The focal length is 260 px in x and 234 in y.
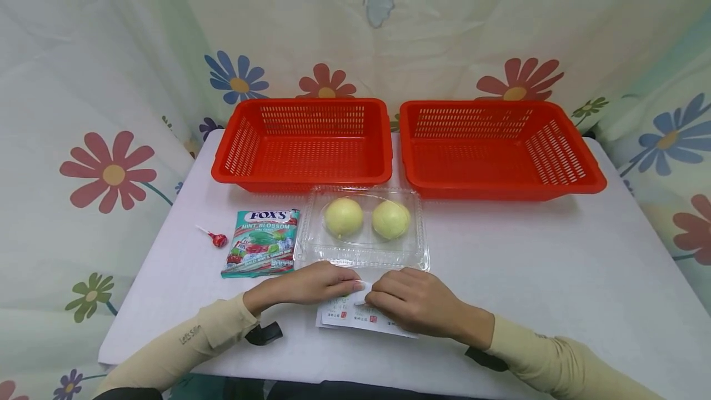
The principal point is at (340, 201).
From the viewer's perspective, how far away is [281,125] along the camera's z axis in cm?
67.8

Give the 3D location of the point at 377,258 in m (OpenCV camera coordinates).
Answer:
(0.069, 0.120, 0.498)

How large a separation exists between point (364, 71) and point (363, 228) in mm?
381

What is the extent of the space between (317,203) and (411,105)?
0.33 metres

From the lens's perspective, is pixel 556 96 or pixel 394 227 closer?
pixel 394 227

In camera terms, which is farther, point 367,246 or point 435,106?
point 435,106

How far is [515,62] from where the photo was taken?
1.760 feet

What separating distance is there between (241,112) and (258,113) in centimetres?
6.1

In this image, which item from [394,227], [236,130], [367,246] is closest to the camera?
[394,227]

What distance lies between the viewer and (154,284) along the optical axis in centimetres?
49.6

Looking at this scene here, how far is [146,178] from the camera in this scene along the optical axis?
1.867ft

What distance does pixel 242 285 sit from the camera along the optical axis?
49.1 centimetres

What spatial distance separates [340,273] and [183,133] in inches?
24.43

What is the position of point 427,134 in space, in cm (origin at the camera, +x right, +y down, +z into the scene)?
(21.5, -18.6, 66.4)

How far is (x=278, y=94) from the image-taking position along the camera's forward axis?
2.043ft

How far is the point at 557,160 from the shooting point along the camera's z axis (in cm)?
54.8

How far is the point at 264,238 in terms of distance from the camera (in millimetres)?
515

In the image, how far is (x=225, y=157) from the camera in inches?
21.16

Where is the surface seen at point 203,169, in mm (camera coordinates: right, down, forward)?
(-346, -86, 661)

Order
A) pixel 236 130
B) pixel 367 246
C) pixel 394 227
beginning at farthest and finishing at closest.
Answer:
pixel 236 130 > pixel 367 246 > pixel 394 227

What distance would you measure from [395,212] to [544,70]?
45.4 centimetres

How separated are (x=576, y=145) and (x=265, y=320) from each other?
68.9 cm

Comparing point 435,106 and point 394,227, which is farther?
point 435,106
